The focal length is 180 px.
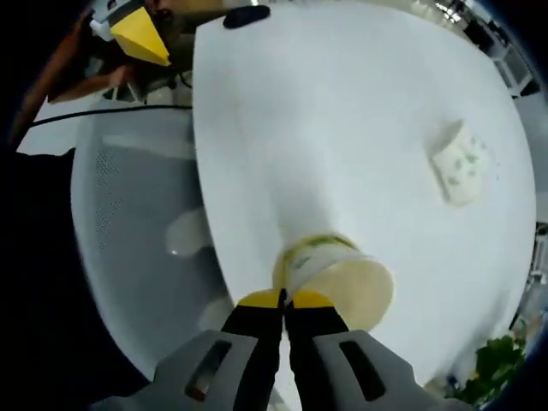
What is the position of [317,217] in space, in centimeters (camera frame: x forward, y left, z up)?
(21.5, -4.1, -1.0)

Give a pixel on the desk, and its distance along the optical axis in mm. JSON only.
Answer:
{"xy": [342, 128], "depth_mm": 208}

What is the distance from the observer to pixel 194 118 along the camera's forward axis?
22.4 cm

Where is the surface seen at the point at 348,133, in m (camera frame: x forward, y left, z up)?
(0.208, -0.083, 0.096)

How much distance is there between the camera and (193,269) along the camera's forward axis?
0.238 m

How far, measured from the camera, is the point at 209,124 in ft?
0.731

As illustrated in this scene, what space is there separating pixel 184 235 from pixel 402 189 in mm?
311

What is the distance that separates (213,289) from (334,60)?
41.0 centimetres

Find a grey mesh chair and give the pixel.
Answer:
(128,223)

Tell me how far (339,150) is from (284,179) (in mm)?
78

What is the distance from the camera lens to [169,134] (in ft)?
0.714

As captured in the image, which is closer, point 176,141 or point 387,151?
point 387,151

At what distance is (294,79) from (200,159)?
0.175 metres

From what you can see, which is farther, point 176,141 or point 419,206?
point 176,141

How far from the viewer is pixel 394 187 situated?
0.205 m

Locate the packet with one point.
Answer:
(462,163)

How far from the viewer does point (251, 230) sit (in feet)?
0.729

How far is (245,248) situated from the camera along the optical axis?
22.4 centimetres

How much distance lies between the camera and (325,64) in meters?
0.205
